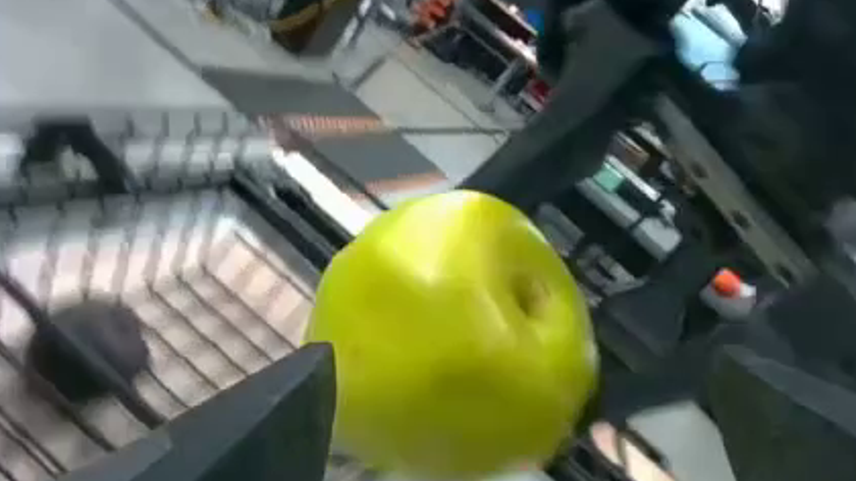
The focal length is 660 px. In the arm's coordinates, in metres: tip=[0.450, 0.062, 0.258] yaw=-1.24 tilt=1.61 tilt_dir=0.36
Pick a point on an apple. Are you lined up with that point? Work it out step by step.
Apple: at (453, 337)
Going straight down, the gripper lands: below the picture
Error right in the picture ≈ -0.004 m
Error up in the picture ≈ 0.041 m
Picture right, in the arm's axes = (cos(yaw), sin(yaw)) = (cos(-1.24), sin(-1.24)) = (0.325, -0.946)
Picture up, in the arm's axes = (-sin(yaw), cos(yaw)) = (0.946, 0.325)
Move = error right × picture right + error up × picture up = -0.004 × (0.325, -0.946) + 0.041 × (0.946, 0.325) = (0.037, 0.017) m
Target = tip + move = (0.450, 0.062) + (0.037, 0.017) = (0.487, 0.079) m
Length of the move = √(0.037² + 0.017²) = 0.041 m
Lined up (within 0.02 m)? 0.041 ≥ 0.02, so no
